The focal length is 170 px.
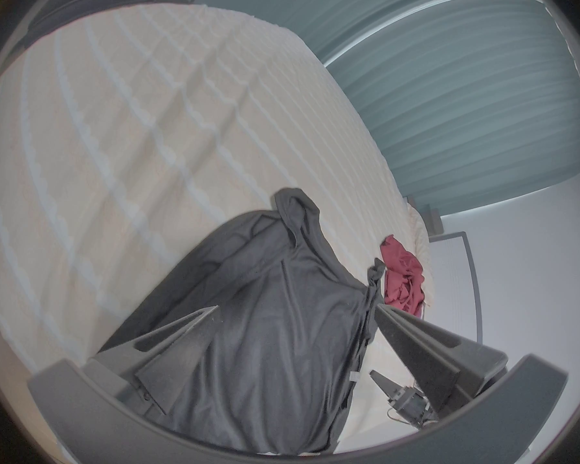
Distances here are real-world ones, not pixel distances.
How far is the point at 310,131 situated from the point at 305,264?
343mm

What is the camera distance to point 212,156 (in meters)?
0.211

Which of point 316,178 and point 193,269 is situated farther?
point 316,178

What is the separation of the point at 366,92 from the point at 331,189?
1.196 meters

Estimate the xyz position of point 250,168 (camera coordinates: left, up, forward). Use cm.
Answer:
(6.2, 10.1, 25.2)

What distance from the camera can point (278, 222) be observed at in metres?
0.254

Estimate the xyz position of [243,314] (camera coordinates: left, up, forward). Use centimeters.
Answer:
(5.7, -10.1, 19.1)

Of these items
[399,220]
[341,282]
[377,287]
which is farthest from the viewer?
[399,220]

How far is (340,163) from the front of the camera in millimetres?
477

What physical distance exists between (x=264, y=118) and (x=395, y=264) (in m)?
0.603

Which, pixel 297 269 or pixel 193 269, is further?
pixel 297 269

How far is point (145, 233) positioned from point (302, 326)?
9.86 inches

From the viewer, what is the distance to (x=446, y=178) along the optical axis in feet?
3.654

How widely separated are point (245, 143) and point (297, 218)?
0.506 ft

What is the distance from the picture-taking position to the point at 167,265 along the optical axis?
15.2 centimetres

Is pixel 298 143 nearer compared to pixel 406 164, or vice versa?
pixel 298 143

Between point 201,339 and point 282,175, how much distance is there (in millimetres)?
274

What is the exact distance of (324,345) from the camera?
271 mm

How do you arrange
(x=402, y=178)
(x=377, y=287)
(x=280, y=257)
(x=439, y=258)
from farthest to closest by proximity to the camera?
(x=402, y=178), (x=439, y=258), (x=377, y=287), (x=280, y=257)

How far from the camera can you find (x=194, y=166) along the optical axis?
187 mm

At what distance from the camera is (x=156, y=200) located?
0.151 m

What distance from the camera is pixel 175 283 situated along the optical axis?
148 mm

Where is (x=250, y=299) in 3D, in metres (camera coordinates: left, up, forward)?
(0.050, -0.085, 0.201)
